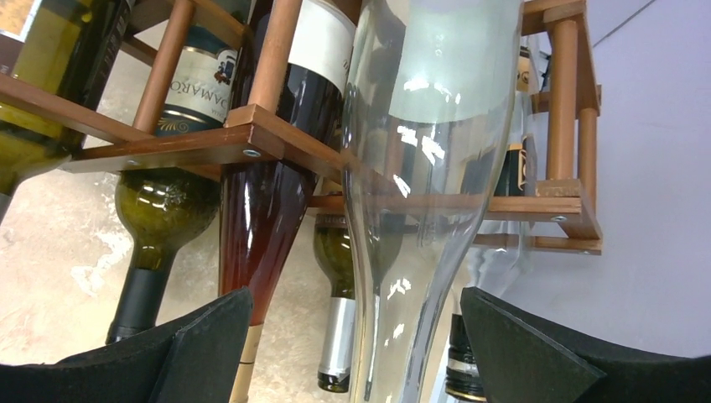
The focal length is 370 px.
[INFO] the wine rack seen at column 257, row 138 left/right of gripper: left
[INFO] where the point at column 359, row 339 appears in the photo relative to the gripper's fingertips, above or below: below
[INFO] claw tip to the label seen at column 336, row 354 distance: 15.4 centimeters
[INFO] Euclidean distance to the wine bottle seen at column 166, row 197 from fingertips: 19.0 centimeters
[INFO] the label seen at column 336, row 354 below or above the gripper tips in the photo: below
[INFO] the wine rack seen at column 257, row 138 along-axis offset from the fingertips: 4.8 centimeters
